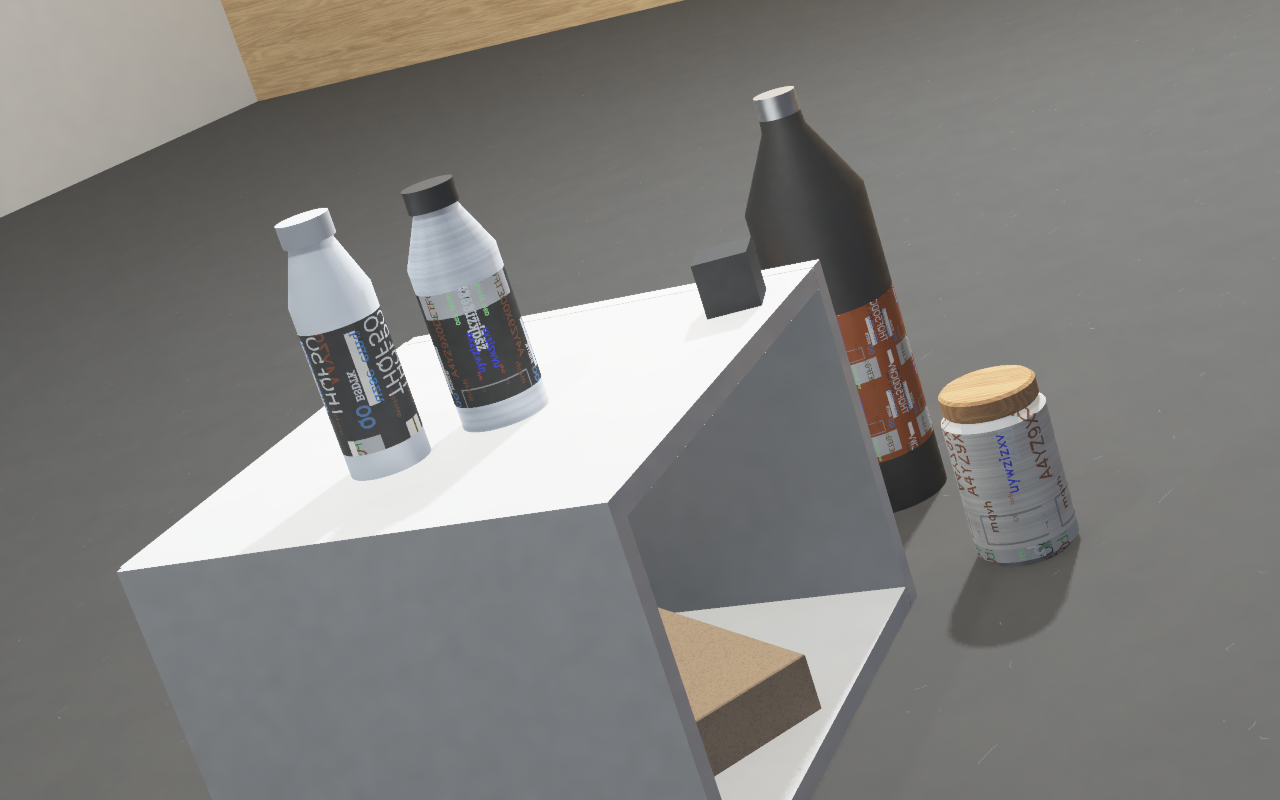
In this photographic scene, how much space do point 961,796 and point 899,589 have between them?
24.8 cm

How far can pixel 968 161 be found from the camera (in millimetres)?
2401

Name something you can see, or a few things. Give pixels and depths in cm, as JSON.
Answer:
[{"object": "cube", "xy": [728, 278], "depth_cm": 119.0}]

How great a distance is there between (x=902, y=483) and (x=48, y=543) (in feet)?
3.305

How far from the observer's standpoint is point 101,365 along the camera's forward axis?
284.0 centimetres

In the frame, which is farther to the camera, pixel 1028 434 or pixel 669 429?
pixel 1028 434

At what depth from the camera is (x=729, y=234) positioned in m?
2.425

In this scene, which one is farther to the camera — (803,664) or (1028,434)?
(1028,434)

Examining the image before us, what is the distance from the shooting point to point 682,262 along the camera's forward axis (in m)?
2.365

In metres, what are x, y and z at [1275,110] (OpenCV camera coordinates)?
(0.690, -0.315, 2.190)

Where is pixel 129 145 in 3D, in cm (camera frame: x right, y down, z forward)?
(-132.9, -66.3, 524.9)

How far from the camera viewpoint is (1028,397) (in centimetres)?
128.1

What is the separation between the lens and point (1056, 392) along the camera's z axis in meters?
1.589

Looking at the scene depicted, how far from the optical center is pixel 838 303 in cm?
141.4

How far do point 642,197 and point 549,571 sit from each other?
1842 millimetres

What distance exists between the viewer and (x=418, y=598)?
3.337ft

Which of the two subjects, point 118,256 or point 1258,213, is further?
point 118,256

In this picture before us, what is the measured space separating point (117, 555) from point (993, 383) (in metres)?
0.997
